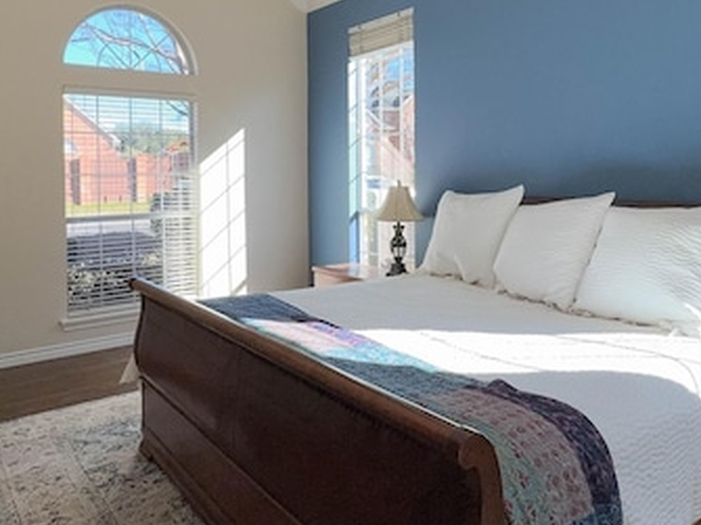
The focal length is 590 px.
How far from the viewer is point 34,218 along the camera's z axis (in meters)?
3.78

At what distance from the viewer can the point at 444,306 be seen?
2.69 metres

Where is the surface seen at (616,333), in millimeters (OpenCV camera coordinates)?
(945, 236, 2285)

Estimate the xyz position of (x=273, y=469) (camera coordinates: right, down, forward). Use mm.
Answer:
(-233, 581, 1797)

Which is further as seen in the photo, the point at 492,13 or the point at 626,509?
the point at 492,13

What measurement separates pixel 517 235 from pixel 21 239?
307 cm

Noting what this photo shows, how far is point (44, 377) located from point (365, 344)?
2504mm

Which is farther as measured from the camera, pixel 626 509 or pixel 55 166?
pixel 55 166

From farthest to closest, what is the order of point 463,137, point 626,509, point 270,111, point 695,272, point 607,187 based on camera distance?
1. point 270,111
2. point 463,137
3. point 607,187
4. point 695,272
5. point 626,509

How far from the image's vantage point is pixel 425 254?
12.4ft

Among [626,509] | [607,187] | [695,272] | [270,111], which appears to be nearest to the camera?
[626,509]

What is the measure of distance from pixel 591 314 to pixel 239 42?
3316 mm

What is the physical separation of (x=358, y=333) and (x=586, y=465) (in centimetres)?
97

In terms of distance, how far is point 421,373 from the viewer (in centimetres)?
181

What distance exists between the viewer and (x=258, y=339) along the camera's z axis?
5.82 ft

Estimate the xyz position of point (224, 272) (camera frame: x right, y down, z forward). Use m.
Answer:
(-1.02, 0.06, 4.72)

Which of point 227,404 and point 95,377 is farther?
point 95,377

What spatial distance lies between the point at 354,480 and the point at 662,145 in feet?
7.55

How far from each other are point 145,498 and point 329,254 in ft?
9.23

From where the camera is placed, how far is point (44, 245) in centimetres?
384

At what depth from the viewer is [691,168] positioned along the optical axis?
2812 mm

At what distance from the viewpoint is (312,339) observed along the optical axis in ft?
6.76

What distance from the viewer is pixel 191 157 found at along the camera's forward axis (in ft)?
14.5
